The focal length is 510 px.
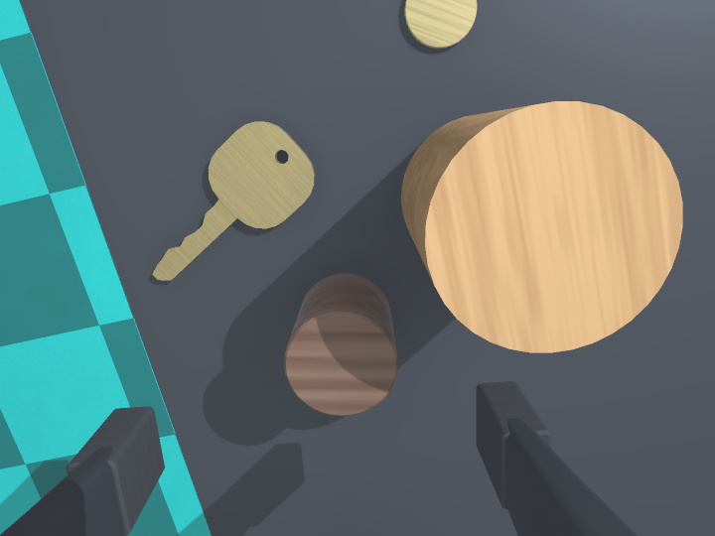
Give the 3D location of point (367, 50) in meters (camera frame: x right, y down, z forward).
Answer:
(0.003, -0.061, 0.143)

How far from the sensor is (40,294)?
16.2 centimetres

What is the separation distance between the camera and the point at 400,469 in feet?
0.58

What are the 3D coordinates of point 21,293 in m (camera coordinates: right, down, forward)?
(-0.107, 0.008, 0.162)

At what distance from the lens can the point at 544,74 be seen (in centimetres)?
14.4

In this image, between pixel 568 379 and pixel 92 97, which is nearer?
pixel 92 97

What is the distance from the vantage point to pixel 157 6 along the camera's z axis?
0.462 ft

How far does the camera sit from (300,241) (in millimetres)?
157

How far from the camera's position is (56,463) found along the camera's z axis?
0.18 m

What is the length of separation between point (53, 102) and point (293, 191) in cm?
7.4

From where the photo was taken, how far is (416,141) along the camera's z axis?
0.15 meters

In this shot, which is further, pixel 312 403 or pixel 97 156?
pixel 97 156

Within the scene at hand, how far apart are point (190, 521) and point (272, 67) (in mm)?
158

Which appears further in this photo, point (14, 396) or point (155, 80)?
point (14, 396)

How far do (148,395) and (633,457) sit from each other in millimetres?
167

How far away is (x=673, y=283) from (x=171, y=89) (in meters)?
0.16

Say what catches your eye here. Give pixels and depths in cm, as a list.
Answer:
- key (246, 189): 15.0 cm
- coin (440, 21): 13.9 cm
- cylinder (343, 346): 12.7 cm

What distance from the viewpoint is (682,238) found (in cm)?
15.6
